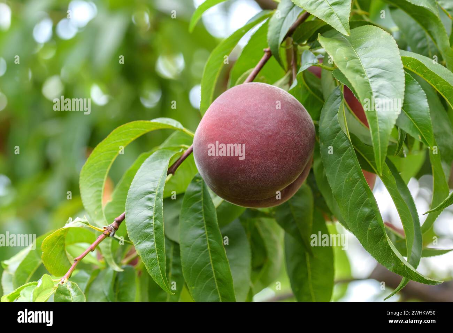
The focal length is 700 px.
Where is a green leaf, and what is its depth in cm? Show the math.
Pixel: (357, 193)
Edges: (323, 108), (410, 278)
Size in the image = sqrt((410 - 323)**2 + (278 - 108)**2) = 191 px
Physical size ~ 10.2 cm
Distance = focal length * physical size / size in the image = 700 * 10.2 / 191 = 37.4 cm
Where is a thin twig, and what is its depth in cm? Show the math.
Pixel: (180, 159)
Edges: (62, 283), (309, 14)
Size in the image = sqrt((309 - 62)**2 + (283 - 14)**2) = 365 px
Physical size ~ 22.0 cm
Distance = focal length * physical size / size in the image = 700 * 22.0 / 365 = 42.2 cm
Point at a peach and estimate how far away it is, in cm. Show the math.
Pixel: (255, 145)
Edges: (240, 205), (269, 85)
Size in the image = sqrt((269 - 240)**2 + (205 - 85)**2) = 123 px
Physical size ~ 6.8 cm
Distance = focal length * physical size / size in the image = 700 * 6.8 / 123 = 38.7 cm
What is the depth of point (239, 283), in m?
0.440
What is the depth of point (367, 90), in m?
0.338
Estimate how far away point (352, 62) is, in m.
0.355
